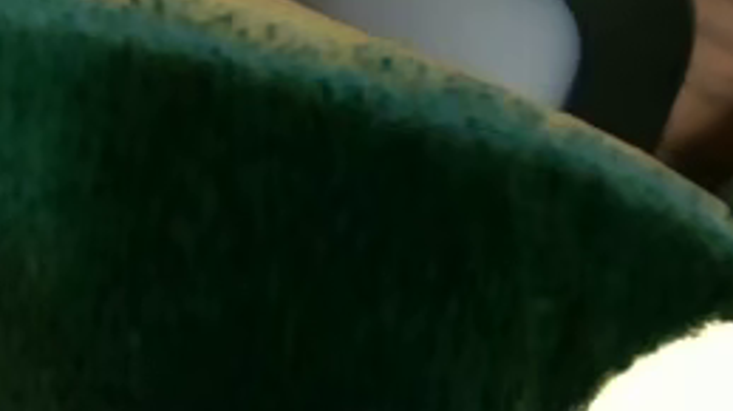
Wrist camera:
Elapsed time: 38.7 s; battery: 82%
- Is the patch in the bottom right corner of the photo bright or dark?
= Bright
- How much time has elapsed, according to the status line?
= 38.7 s
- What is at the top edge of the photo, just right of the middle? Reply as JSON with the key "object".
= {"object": "smooth, rounded, pale object"}
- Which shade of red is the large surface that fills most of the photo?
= It's not red, it's dark green
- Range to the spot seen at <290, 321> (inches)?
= 2.5
